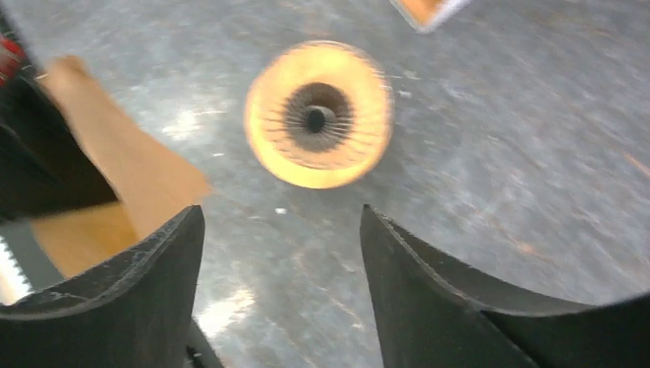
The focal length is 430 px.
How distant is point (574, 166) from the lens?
0.535 meters

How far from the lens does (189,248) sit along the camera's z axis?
121 mm

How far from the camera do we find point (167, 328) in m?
0.099

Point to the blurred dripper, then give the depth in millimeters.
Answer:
(318,116), 362 millimeters

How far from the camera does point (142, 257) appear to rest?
0.094 meters

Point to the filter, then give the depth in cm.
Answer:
(125,167), 19.1 cm

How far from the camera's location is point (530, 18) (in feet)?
1.760

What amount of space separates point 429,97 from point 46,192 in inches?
17.21

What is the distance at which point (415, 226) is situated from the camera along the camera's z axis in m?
0.513

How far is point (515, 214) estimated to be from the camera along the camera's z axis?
526 mm

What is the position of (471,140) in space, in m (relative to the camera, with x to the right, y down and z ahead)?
(0.174, -0.053, 0.523)

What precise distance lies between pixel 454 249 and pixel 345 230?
131mm

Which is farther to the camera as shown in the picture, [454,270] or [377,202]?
[377,202]

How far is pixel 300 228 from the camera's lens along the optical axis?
19.65 inches

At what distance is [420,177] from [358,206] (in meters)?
0.082

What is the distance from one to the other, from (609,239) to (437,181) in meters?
0.216

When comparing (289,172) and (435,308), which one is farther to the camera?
(289,172)

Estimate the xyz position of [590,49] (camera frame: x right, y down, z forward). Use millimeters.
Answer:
(324, -166, 543)

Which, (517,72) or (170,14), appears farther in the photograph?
(517,72)
